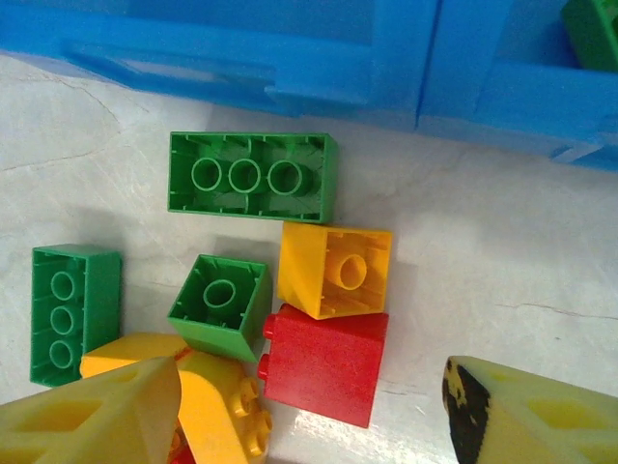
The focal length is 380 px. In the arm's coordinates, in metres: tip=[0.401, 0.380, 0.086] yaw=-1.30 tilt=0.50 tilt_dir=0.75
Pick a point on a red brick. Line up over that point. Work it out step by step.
Red brick: pixel (323, 362)
Where the gripper would land: (335, 336)
Gap right in the picture ≈ -0.005 m
Gap up in the picture ≈ -0.009 m
Picture right, in the arm's axes = (cos(yaw), sin(yaw)) = (cos(-1.30), sin(-1.30)) = (0.267, -0.964)
Picture up, in the arm's axes = (-sin(yaw), cos(yaw)) = (0.964, 0.267)
Move = gap right × picture right + gap up × picture up = -0.005 × (0.267, -0.964) + (-0.009) × (0.964, 0.267) = (-0.010, 0.002) m
Target = tip + move = (0.401, 0.380) + (-0.010, 0.002) = (0.391, 0.382) m
Length of the move = √((-0.010)² + 0.002²) = 0.010 m
Lined up already (within 0.02 m)? 0.010 < 0.02, so yes
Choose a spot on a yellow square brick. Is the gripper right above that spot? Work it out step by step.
Yellow square brick: pixel (337, 272)
Where the gripper would land: (335, 336)
Gap right in the picture ≈ 0.000 m
Gap up in the picture ≈ 0.021 m
Picture right, in the arm's axes = (cos(yaw), sin(yaw)) = (cos(-1.30), sin(-1.30)) = (0.267, -0.964)
Picture up, in the arm's axes = (-sin(yaw), cos(yaw)) = (0.964, 0.267)
Move = gap right × picture right + gap up × picture up = 0.000 × (0.267, -0.964) + 0.021 × (0.964, 0.267) = (0.020, 0.006) m
Target = tip + move = (0.401, 0.380) + (0.020, 0.006) = (0.421, 0.386) m
Length of the move = √(0.020² + 0.006²) = 0.021 m
Lined up (within 0.02 m)? 0.021 ≥ 0.02, so no
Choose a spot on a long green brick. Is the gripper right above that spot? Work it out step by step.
Long green brick: pixel (253, 176)
Where the gripper would land: (335, 336)
Gap right in the picture ≈ -0.035 m
Gap up in the picture ≈ 0.056 m
Picture right, in the arm's axes = (cos(yaw), sin(yaw)) = (cos(-1.30), sin(-1.30)) = (0.267, -0.964)
Picture up, in the arm's axes = (-sin(yaw), cos(yaw)) = (0.964, 0.267)
Move = gap right × picture right + gap up × picture up = -0.035 × (0.267, -0.964) + 0.056 × (0.964, 0.267) = (0.045, 0.049) m
Target = tip + move = (0.401, 0.380) + (0.045, 0.049) = (0.446, 0.429) m
Length of the move = √(0.045² + 0.049²) = 0.067 m
Lined up (within 0.02 m)? 0.067 ≥ 0.02, so no
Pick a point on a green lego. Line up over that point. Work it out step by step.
Green lego: pixel (589, 29)
Where the gripper would land: (335, 336)
Gap right in the picture ≈ 0.076 m
Gap up in the picture ≈ 0.096 m
Picture right, in the arm's axes = (cos(yaw), sin(yaw)) = (cos(-1.30), sin(-1.30)) = (0.267, -0.964)
Picture up, in the arm's axes = (-sin(yaw), cos(yaw)) = (0.964, 0.267)
Move = gap right × picture right + gap up × picture up = 0.076 × (0.267, -0.964) + 0.096 × (0.964, 0.267) = (0.113, -0.048) m
Target = tip + move = (0.401, 0.380) + (0.113, -0.048) = (0.514, 0.332) m
Length of the move = √(0.113² + (-0.048)²) = 0.123 m
Lined up already (within 0.02 m)? 0.123 ≥ 0.02, so no
